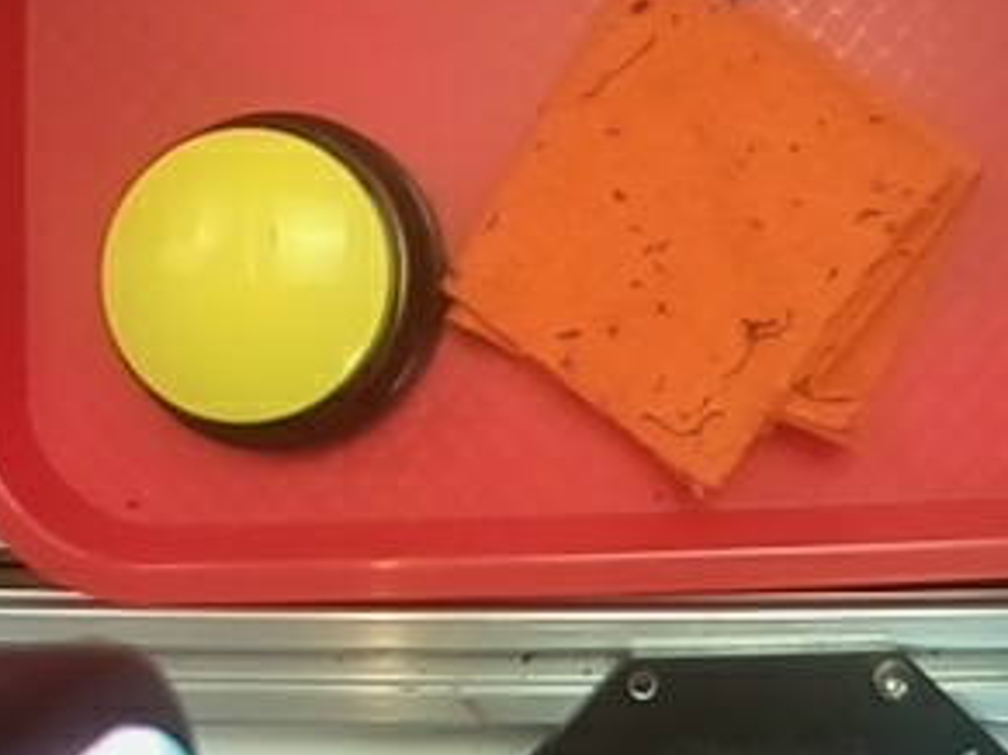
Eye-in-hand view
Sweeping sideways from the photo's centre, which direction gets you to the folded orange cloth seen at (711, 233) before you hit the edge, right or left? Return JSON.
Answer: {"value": "right"}
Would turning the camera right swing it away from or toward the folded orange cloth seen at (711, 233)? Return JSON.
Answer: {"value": "toward"}
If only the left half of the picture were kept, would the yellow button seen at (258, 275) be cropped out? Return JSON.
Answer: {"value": "no"}
